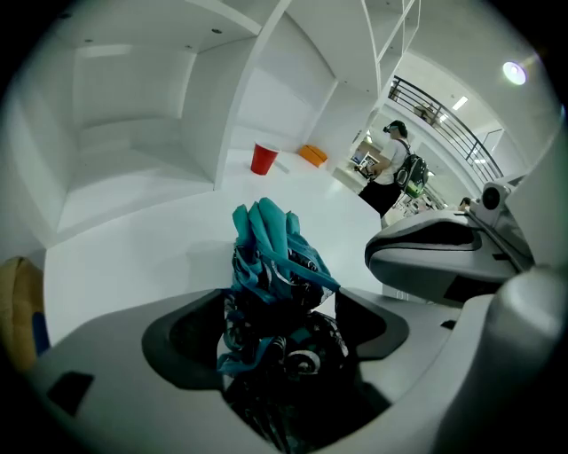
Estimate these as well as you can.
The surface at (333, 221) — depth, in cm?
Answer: ~36 centimetres
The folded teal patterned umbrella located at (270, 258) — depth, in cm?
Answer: ~10 centimetres
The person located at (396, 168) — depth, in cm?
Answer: ~117 centimetres
